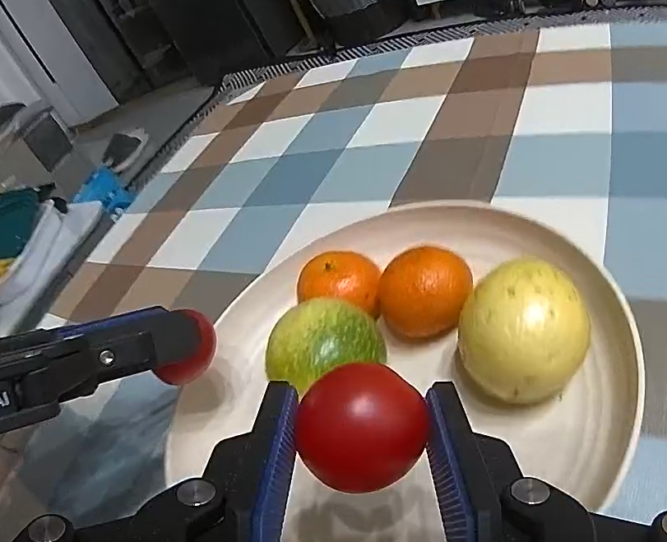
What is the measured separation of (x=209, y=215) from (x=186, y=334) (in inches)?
9.94

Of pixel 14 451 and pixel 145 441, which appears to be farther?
pixel 14 451

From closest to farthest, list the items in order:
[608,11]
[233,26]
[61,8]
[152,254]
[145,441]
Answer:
[145,441] < [152,254] < [608,11] < [233,26] < [61,8]

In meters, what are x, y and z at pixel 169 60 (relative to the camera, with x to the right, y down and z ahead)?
(-1.038, -1.315, 2.863)

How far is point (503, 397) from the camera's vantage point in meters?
0.177

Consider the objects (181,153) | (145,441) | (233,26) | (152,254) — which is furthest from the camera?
(233,26)

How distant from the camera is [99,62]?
3.030 meters

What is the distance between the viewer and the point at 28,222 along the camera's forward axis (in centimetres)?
81.6

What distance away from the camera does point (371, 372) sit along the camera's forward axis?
0.119 m

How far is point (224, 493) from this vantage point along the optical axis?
80 mm

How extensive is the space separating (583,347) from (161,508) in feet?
0.494

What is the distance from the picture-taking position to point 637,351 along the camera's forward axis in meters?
0.155

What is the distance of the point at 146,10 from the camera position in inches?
102.62

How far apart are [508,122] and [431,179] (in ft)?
0.254

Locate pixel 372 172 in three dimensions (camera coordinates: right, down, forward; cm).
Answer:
(2.9, -7.2, 36.5)

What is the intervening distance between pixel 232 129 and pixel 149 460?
40.2cm

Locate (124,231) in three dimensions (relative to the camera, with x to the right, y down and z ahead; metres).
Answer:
(-0.216, -0.041, 0.490)

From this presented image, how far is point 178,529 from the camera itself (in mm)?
68

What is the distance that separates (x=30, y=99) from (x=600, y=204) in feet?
13.460

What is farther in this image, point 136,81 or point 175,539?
point 136,81

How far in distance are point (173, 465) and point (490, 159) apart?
0.263 metres

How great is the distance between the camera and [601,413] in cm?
16.6

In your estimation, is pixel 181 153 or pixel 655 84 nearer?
pixel 655 84
